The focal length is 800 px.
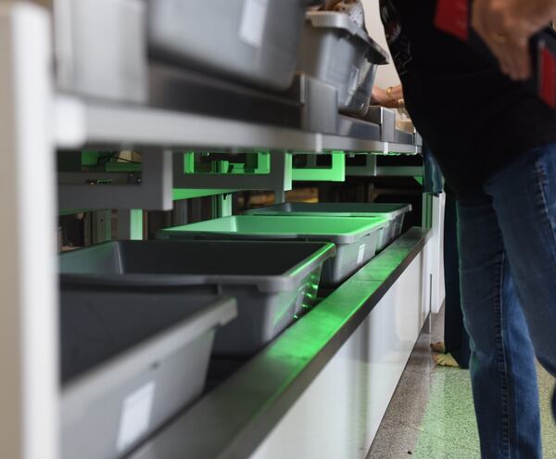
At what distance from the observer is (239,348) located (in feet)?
4.29

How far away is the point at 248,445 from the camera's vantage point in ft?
3.13

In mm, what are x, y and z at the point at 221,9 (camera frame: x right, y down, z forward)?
(-56, -216, 789)

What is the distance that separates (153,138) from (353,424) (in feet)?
4.06

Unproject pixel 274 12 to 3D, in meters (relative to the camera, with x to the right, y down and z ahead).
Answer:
(0.00, -0.26, 0.96)

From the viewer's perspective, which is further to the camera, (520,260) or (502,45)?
(520,260)

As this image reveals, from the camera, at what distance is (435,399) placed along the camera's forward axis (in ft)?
8.93

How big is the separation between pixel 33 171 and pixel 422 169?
10.6ft

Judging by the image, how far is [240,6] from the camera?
2.75ft

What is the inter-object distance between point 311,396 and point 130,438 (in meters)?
0.45

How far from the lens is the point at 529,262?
4.33ft

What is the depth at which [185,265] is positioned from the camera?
5.89 ft

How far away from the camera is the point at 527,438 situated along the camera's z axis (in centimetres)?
165

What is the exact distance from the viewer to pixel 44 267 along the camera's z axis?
55 centimetres

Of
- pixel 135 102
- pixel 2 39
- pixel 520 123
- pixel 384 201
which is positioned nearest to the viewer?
pixel 2 39

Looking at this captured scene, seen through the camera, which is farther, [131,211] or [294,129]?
[131,211]

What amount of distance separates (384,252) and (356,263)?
370 mm

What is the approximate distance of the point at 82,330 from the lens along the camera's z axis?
116 centimetres

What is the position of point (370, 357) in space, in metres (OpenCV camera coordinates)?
(0.22, 0.31, 1.94)

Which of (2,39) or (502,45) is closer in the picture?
(2,39)

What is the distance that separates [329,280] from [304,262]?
0.62 m

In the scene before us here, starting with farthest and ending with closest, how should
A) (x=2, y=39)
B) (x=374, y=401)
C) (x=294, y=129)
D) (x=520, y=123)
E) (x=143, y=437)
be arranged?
1. (x=374, y=401)
2. (x=520, y=123)
3. (x=294, y=129)
4. (x=143, y=437)
5. (x=2, y=39)

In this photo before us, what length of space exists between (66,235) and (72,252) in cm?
363
